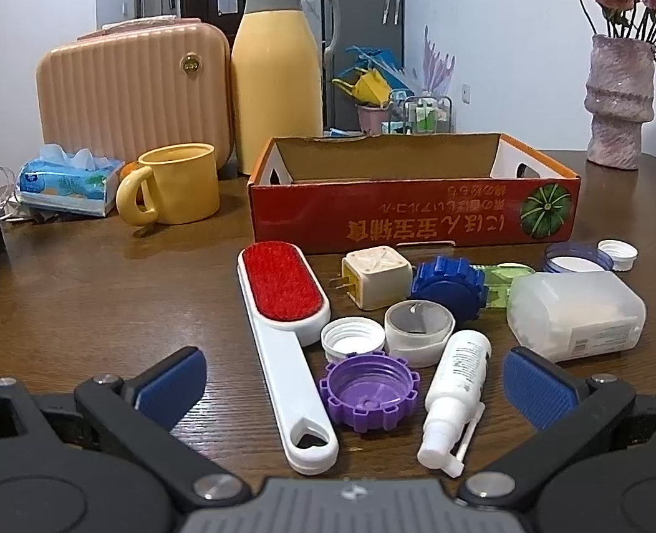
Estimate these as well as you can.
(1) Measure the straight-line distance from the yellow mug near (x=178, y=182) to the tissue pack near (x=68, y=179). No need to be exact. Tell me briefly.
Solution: Close to 17 centimeters.
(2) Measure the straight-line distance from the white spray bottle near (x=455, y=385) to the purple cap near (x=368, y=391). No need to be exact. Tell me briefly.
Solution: Close to 5 centimeters.
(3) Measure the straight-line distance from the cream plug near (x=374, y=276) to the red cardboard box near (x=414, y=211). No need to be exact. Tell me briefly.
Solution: Close to 11 centimeters.
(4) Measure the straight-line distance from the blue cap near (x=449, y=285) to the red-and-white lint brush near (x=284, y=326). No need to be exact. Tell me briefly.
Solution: Close to 11 centimeters.
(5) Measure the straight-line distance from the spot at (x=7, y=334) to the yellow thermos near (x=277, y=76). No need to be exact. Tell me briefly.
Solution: Close to 49 centimeters.
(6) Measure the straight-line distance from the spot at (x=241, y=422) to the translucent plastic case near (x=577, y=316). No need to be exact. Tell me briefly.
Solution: Close to 21 centimeters.
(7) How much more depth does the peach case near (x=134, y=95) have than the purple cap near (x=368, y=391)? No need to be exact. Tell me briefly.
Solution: Roughly 34 centimeters.
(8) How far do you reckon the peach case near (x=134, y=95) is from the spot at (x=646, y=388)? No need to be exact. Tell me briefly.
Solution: About 69 centimeters apart.
